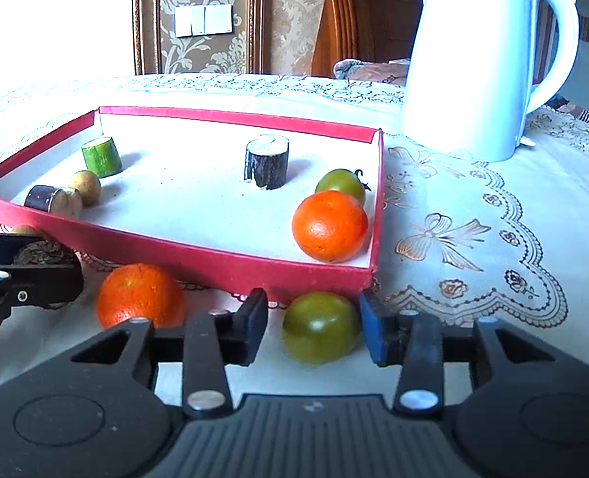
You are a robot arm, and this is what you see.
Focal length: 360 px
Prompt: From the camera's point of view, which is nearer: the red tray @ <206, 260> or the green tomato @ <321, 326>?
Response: the green tomato

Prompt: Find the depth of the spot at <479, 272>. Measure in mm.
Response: 207 mm

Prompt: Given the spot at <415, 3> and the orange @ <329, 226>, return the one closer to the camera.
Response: the orange @ <329, 226>

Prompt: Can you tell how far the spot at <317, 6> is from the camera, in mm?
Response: 1111 mm

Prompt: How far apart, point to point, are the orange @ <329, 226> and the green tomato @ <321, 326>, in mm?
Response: 75 mm

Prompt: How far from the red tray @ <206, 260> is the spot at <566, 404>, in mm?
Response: 160 mm

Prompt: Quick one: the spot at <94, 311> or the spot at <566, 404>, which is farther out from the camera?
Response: the spot at <94, 311>

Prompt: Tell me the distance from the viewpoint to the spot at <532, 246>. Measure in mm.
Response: 228 mm

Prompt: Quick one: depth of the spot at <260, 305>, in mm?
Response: 126 mm

